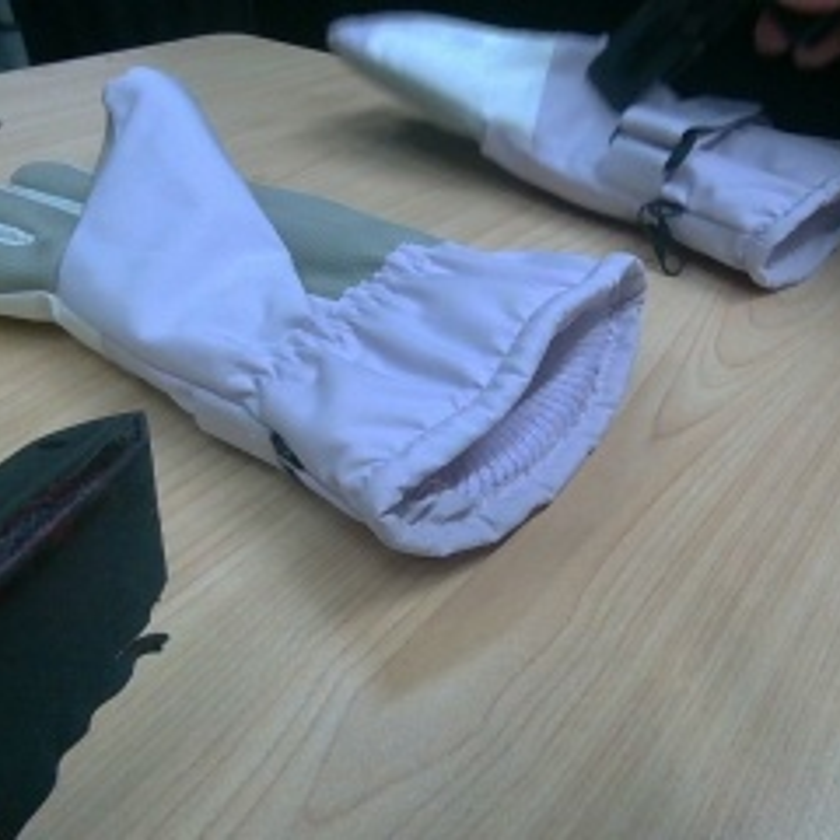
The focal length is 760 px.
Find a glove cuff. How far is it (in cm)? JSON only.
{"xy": [442, 393], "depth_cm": 16.3}
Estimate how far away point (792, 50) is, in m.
0.285
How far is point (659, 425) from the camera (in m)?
0.212
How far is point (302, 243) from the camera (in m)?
0.233
